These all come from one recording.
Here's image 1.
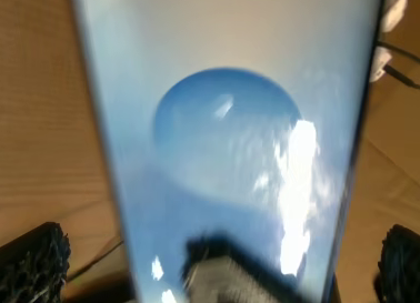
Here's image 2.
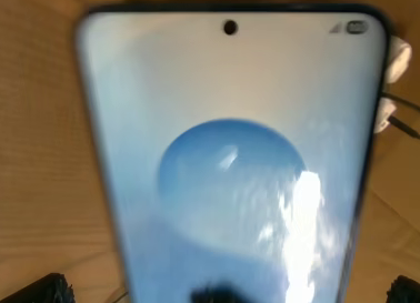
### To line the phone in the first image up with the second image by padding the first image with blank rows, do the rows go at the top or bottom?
top

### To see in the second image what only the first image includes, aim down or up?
down

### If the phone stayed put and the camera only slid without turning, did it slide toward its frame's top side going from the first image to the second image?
yes

